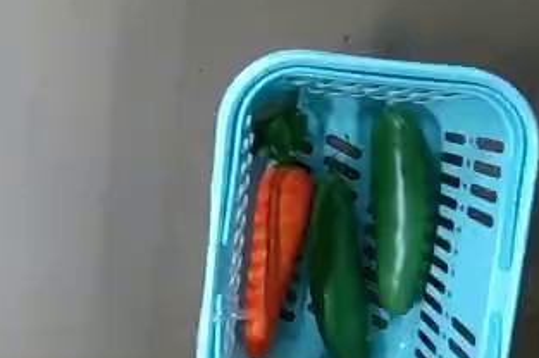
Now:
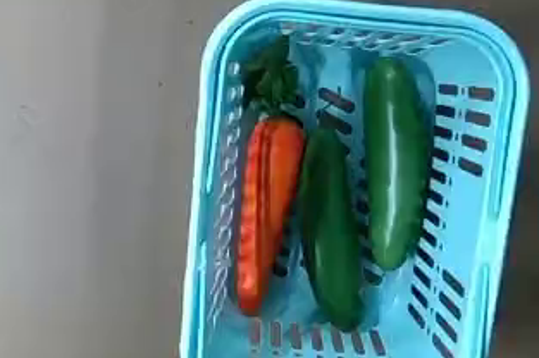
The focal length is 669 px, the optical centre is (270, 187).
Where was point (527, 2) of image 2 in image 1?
[530, 52]
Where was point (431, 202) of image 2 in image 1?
[438, 248]
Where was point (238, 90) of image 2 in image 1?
[249, 139]
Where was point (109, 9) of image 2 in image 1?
[120, 57]
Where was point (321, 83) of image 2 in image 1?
[329, 130]
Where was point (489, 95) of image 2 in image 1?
[499, 147]
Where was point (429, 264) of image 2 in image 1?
[437, 310]
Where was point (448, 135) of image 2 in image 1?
[456, 183]
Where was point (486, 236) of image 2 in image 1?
[497, 286]
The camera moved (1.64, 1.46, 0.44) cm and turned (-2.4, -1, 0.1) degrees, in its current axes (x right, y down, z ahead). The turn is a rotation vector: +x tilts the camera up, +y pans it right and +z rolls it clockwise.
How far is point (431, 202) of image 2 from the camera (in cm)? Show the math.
Same point in image 1: (438, 248)
Lens distortion: small
Without the rotation = (438, 248) rotated by (2.4, 1, -0.1) degrees = (450, 220)
Parallax in x = 450 - 431 = 19 px
Pixels from centre = 450 - 270 = 180 px
Depth = (focal length * move right - pixels from centre * move ahead) / parallax = (669 * 1.64 - 180 * 0.44) / 19 = (1097.16 - 79.2) / 19 = 1017.96 / 19 = 53.6 cm
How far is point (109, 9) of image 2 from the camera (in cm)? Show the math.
Same point in image 1: (120, 57)
Lens distortion: small
Without the rotation = (120, 57) rotated by (2.4, 1, -0.1) degrees = (131, 28)
Parallax in x = 131 - 109 = 22 px
Pixels from centre = 131 - 270 = -139 px
Depth = (focal length * move right - pixels from centre * move ahead) / parallax = (669 * 1.64 - (-139) * 0.44) / 22 = (1097.16 - (-61.16)) / 22 = 1158.32 / 22 = 52.7 cm
